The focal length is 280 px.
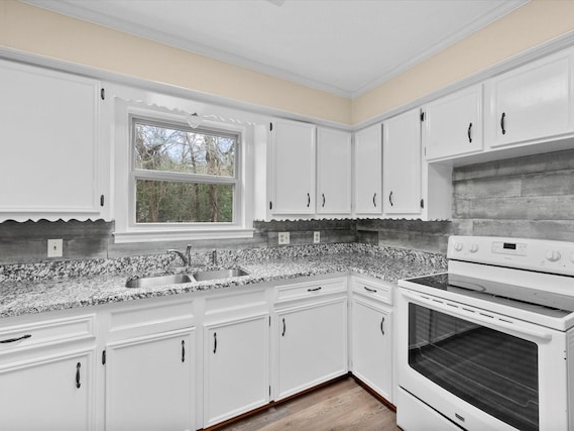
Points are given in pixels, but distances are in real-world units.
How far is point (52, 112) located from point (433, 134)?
240 cm

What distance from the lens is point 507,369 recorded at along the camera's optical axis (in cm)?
128

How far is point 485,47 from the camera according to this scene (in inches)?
72.1

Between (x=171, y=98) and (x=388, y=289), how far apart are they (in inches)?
80.1

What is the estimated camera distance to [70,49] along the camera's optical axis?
5.83ft

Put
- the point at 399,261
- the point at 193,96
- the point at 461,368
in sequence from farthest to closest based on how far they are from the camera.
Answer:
the point at 399,261 > the point at 193,96 > the point at 461,368

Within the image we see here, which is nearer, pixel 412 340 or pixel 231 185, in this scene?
pixel 412 340

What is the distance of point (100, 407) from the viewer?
1.49m

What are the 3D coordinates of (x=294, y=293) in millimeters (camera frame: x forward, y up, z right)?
(2062, -562, 53)

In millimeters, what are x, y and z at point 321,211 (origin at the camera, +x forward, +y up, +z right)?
(2593, 37, 315)

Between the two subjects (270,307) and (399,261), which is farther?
(399,261)

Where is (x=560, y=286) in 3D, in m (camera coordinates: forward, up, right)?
(1.45, -0.37, 1.43)

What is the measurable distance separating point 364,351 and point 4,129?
2.65m

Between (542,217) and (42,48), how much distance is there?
3.13m

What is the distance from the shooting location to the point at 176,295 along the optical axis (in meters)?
1.67

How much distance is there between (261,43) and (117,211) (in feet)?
5.32

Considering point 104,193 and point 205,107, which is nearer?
point 104,193

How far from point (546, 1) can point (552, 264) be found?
146 cm

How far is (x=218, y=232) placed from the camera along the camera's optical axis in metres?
2.41

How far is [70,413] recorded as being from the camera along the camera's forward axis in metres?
1.42

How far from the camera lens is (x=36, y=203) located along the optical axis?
1.62m

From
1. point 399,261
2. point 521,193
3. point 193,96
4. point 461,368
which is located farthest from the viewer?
point 399,261

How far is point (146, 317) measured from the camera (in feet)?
5.26
